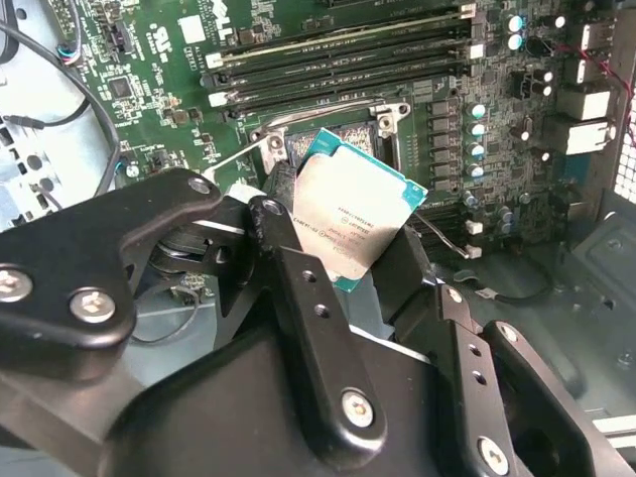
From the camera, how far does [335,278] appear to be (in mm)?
156

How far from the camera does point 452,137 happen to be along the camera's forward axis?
10.28 inches

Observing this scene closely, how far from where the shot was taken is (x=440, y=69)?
238 mm

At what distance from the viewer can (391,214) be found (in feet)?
0.471

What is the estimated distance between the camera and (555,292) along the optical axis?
0.259m

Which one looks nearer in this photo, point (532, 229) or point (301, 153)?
point (301, 153)

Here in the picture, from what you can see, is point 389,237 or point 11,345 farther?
point 389,237

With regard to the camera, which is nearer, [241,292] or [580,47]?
[241,292]

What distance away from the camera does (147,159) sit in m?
0.263

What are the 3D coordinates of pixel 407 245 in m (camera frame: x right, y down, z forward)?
(0.031, 0.002, 0.140)

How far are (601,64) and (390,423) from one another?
0.252m

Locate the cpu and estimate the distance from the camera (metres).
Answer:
(351,223), 0.145 metres

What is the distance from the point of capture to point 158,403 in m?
0.057

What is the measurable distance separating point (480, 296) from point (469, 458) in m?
0.227

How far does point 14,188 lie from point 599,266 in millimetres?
315

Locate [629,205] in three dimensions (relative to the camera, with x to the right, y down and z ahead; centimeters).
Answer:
(18.2, -1.9, 23.2)

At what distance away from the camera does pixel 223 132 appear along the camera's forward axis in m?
0.256
